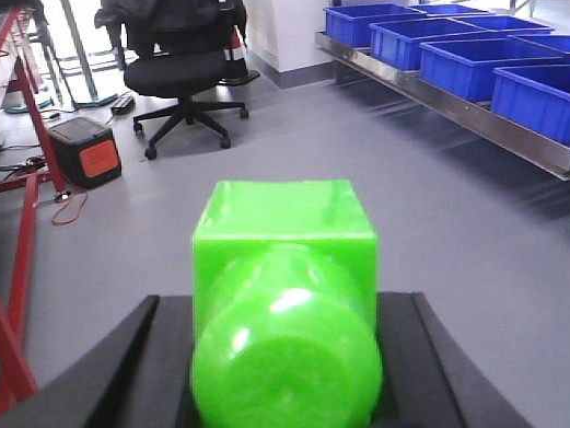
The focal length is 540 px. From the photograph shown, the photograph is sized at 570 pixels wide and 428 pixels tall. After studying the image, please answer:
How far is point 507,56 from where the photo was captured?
2.347 m

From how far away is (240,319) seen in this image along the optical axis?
8.5 cm

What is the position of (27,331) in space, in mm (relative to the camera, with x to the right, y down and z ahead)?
(-786, 356, 1723)

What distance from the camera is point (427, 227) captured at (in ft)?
6.538

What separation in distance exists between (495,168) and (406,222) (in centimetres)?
54.2

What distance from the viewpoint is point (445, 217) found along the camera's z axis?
2.038m

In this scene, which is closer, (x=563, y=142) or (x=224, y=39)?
(x=563, y=142)

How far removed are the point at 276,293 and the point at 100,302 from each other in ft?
6.002

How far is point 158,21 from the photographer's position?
103.49 inches

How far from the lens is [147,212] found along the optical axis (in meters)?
2.218

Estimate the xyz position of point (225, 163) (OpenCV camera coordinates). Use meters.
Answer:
(-0.272, -0.231, 2.514)

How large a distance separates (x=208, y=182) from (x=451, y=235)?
102.6 cm

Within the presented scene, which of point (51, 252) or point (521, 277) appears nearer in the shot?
point (521, 277)

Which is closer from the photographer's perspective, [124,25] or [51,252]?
[51,252]

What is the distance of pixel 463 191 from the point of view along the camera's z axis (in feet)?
7.130

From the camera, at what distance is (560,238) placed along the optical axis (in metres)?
1.894

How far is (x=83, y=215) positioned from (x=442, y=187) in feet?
4.746

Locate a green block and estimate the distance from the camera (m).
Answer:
(286,255), 0.096 m
